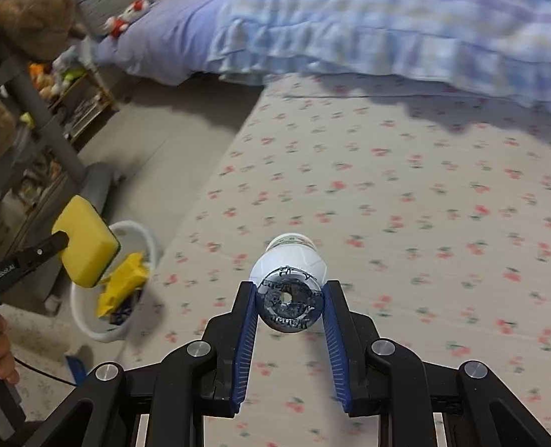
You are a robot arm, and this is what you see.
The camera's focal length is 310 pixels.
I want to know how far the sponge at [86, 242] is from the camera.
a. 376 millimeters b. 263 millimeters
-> b.
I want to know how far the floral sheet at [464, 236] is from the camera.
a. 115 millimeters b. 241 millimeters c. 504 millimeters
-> b.
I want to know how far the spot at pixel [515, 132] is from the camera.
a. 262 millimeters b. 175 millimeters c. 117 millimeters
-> a.
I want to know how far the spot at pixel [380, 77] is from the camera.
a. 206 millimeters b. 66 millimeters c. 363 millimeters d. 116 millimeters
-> c.
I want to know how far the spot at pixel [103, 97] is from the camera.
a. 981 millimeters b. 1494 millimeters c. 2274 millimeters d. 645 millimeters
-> b.
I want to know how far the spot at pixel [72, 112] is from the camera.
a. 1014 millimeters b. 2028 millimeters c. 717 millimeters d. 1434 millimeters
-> d.
